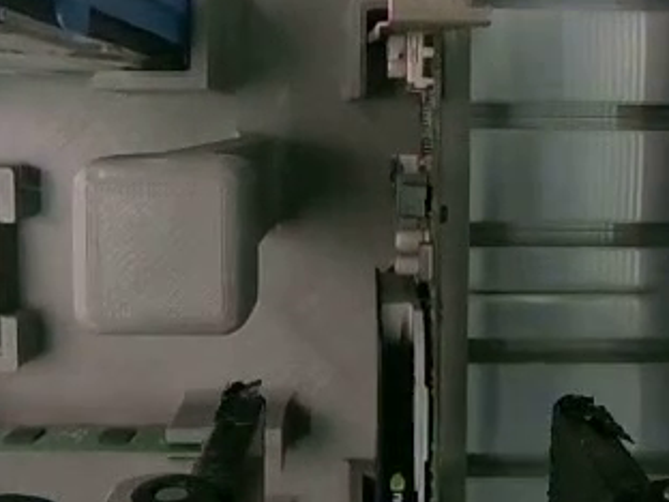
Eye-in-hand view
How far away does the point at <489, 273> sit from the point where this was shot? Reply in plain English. Looks like 0.287 m.
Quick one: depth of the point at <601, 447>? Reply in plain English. Depth: 0.129 m.
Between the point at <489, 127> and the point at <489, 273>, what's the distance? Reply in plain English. They're about 0.049 m apart.
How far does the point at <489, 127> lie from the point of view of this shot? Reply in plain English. The depth is 0.279 m.
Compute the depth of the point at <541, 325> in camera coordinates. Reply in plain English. I'd estimate 0.289 m.
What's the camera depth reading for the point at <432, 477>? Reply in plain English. I'd say 0.214 m.
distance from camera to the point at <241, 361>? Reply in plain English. That's 0.287 m.
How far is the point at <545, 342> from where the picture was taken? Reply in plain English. Close to 0.290 m.
